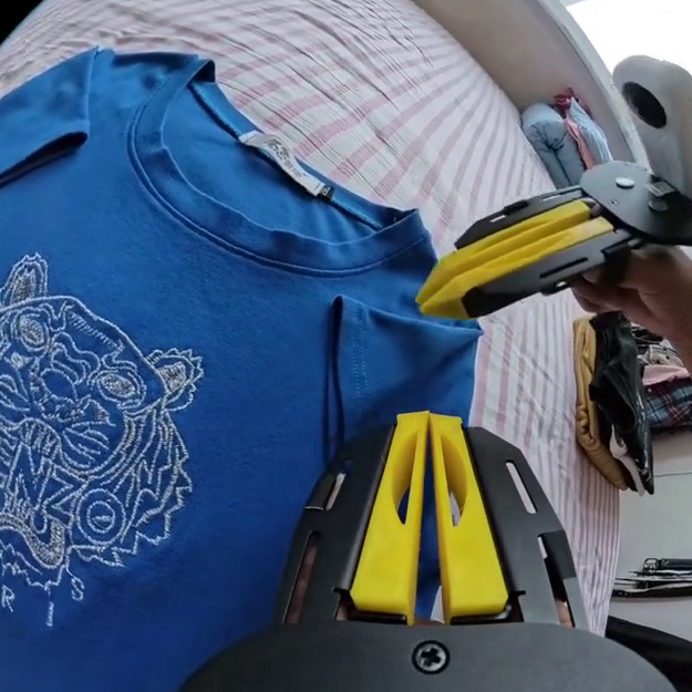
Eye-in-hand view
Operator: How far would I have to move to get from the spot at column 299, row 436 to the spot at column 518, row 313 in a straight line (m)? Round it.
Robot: 0.38 meters
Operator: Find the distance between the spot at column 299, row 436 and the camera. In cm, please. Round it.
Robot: 18 centimeters
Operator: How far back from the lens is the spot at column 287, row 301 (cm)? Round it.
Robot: 21 centimeters
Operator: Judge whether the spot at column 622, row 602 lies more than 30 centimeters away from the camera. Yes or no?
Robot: yes
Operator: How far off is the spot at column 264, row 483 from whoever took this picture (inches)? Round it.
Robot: 6 inches
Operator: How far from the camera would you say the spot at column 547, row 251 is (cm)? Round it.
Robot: 12 centimeters
